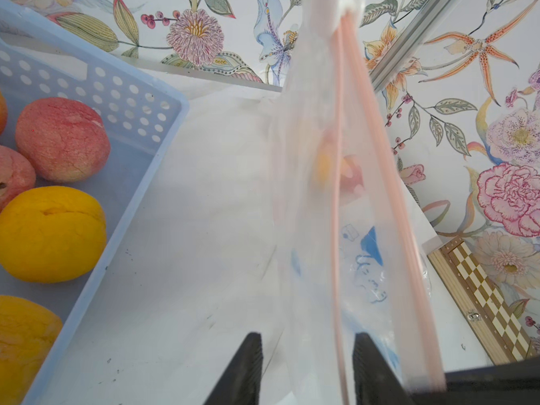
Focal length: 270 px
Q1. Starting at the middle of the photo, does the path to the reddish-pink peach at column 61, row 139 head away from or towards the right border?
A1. Away from

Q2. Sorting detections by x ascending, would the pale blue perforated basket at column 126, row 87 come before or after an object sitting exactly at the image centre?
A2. Before

